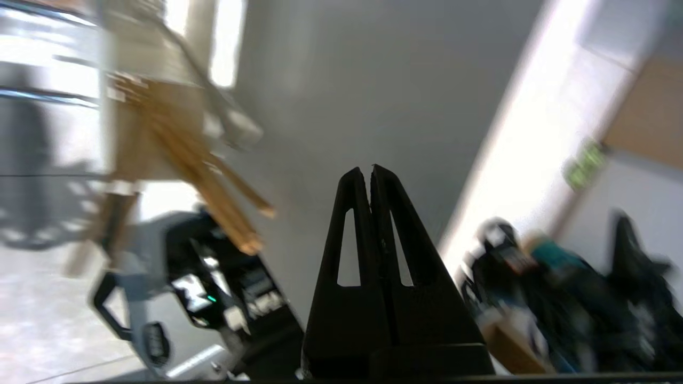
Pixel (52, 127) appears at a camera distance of 67.8 cm.
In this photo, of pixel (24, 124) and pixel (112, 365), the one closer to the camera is pixel (24, 124).
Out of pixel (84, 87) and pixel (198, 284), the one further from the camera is pixel (198, 284).
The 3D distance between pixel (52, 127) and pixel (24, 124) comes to 3.9 cm.
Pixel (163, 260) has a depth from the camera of 66.1 cm.
